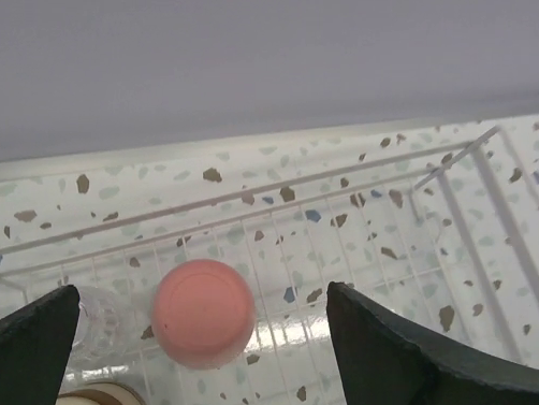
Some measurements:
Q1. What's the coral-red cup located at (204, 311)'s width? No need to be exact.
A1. 6 centimeters

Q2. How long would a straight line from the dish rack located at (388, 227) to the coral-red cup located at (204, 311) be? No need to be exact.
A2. 25 centimeters

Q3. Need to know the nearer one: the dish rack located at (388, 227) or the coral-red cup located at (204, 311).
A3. the coral-red cup

